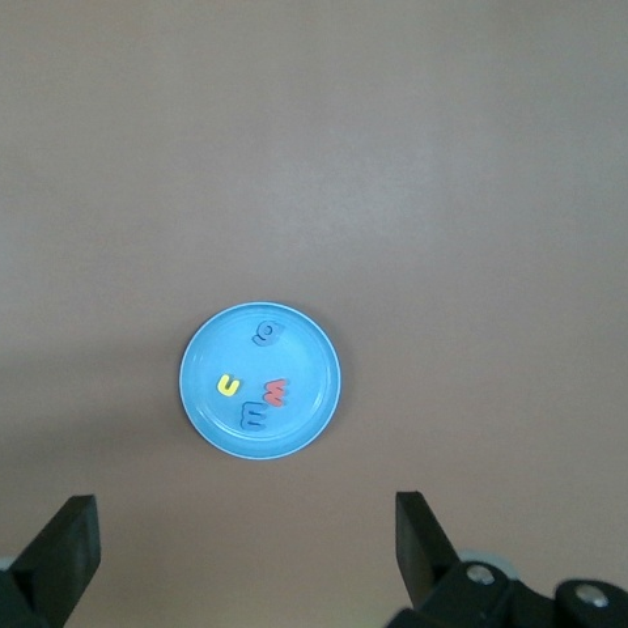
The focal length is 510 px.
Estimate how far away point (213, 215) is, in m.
0.62
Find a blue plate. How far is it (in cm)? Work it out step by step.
Position in the image: (259, 372)
Opposite edges: (179, 380), (339, 380)
Apparent size = 339 - 179 = 160 px
Physical size ≈ 19.7 cm
Distance from the camera = focal length * physical size / apparent size = 510 * 19.7 / 160 = 62.8 cm
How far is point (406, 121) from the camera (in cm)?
61.7
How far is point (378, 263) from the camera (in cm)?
63.6
